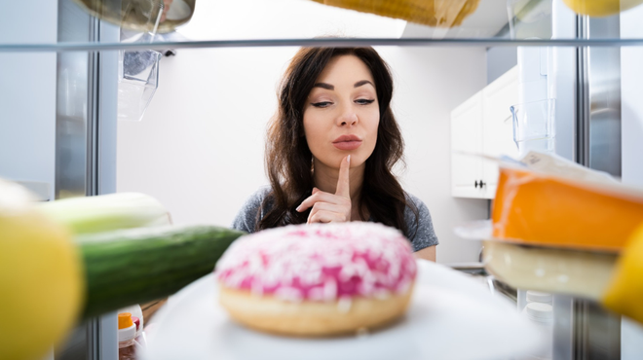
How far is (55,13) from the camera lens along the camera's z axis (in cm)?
54

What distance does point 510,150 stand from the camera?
102 inches

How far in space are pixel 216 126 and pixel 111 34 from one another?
3.23 meters

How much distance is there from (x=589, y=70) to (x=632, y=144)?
113mm

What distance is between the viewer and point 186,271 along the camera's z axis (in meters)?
0.28

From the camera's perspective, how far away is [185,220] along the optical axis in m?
3.56

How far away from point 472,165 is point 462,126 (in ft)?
1.64

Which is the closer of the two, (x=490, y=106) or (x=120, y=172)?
(x=490, y=106)

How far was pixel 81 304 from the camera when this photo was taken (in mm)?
212

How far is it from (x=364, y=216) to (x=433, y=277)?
111 centimetres

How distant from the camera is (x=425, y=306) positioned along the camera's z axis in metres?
0.26

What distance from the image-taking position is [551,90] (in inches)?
21.8

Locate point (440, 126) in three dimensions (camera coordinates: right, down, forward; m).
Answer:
(1.14, -0.52, 3.67)

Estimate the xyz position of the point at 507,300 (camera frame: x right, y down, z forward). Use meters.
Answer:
(0.13, 0.08, 0.27)

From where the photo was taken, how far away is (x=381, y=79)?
1409mm

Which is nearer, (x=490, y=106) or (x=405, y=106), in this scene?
(x=490, y=106)

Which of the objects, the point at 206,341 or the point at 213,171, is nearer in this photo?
the point at 206,341

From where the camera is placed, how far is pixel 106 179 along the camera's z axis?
600 mm

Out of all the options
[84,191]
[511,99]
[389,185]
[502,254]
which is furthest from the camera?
[511,99]

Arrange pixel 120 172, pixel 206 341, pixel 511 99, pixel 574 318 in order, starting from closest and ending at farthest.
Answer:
pixel 206 341
pixel 574 318
pixel 511 99
pixel 120 172

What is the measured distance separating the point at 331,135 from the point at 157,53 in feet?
1.99

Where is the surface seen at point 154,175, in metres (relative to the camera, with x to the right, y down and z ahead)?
(-1.55, -0.04, 3.56)

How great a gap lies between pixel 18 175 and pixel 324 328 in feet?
1.90
